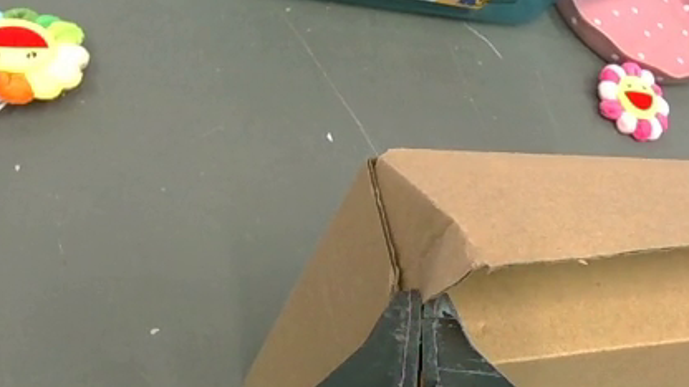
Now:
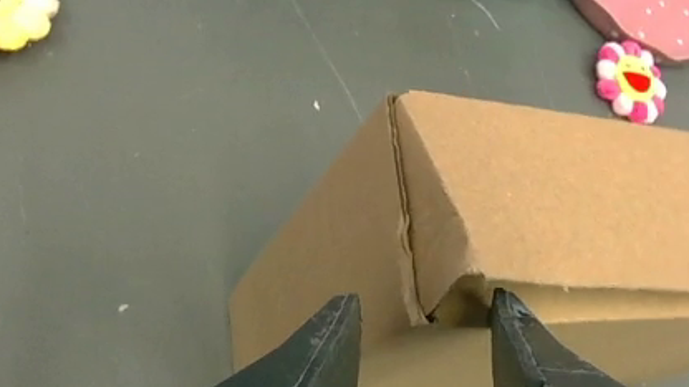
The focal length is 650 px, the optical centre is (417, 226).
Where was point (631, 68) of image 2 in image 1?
[633, 88]
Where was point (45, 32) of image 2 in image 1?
[77, 82]
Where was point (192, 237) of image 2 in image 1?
[217, 263]
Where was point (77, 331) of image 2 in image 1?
[112, 354]
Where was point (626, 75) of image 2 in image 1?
[628, 94]
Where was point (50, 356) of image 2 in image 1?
[88, 378]
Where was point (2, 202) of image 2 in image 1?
[41, 237]
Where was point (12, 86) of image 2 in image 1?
[48, 132]
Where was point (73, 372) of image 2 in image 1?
out of view
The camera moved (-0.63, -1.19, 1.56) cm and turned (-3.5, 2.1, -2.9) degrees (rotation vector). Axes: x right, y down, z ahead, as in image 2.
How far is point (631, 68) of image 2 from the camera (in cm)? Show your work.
In image 1: (633, 88)
Lens distortion: small
Corrected for the turn = (633, 88) rotated by (3.5, -2.1, 2.9) degrees = (617, 58)
Shift in x = 617 - 631 = -14 px
Pixels from centre = 617 - 417 = 200 px
Depth = (focal length · move right - pixels from centre · move ahead) / shift = (650 · (-0.63) - 200 · 1.56) / (-14) = (-409.5 - 312) / (-14) = -721.5 / (-14) = 51.5 cm
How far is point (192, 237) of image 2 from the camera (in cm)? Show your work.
In image 1: (217, 263)
Lens distortion: small
Corrected for the turn = (217, 263) rotated by (3.5, -2.1, 2.9) degrees = (190, 213)
Shift in y = 213 - 237 = -24 px
Pixels from centre = 213 - 226 = -13 px
Depth = (focal length · move down - pixels from centre · move ahead) / shift = (650 · (-1.19) - (-13) · 1.56) / (-24) = (-773.5 - (-20.28)) / (-24) = -753.22 / (-24) = 31.4 cm
